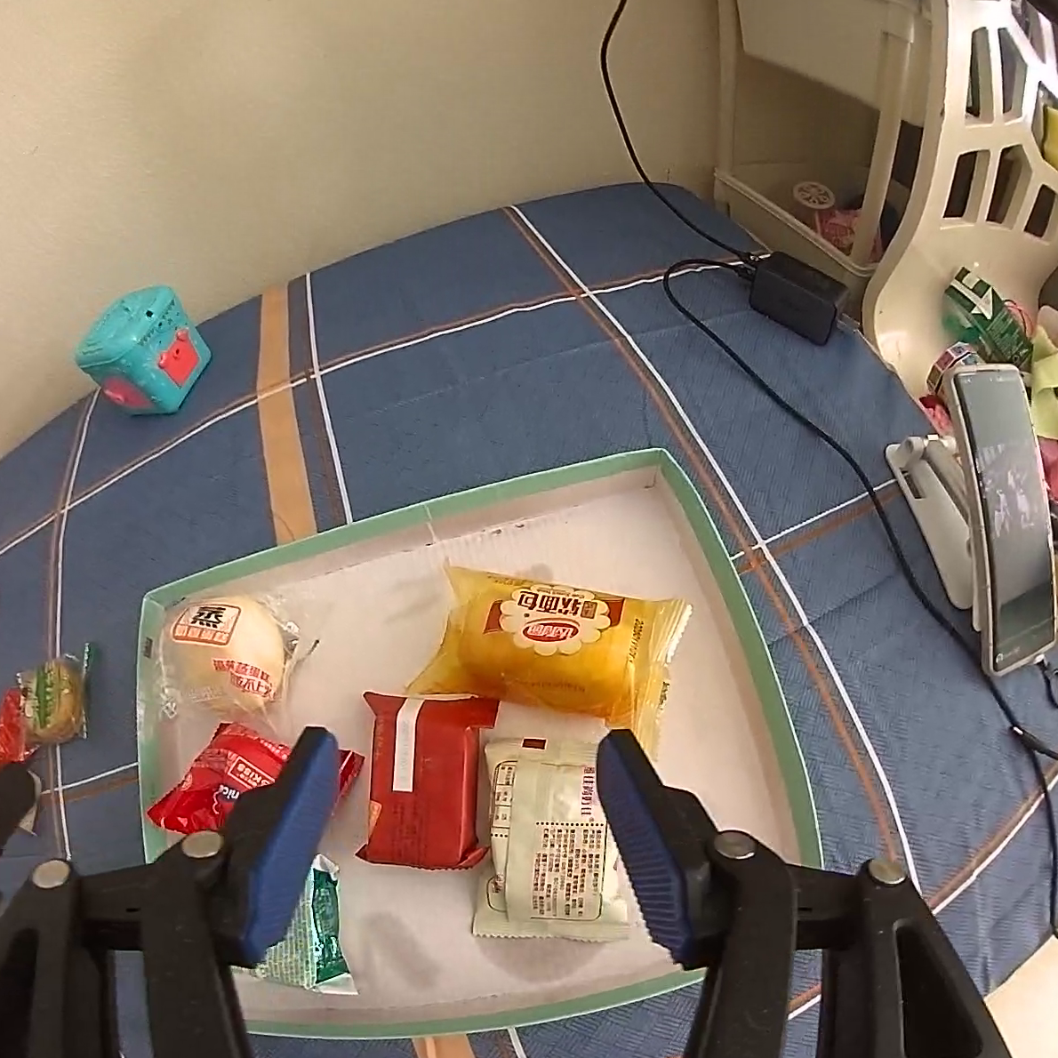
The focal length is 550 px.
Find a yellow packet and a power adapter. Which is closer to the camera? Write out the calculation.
Yellow packet: pixel (519, 639), depth ≈ 20.2 cm
Power adapter: pixel (800, 298), depth ≈ 28.1 cm
Compare the depths: 20.2 < 28.1
Closer: yellow packet
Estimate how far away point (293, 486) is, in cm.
31.3
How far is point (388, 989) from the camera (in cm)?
19.6
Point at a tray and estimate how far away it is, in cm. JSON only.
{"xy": [622, 523], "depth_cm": 26.6}
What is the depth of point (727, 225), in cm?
36.9
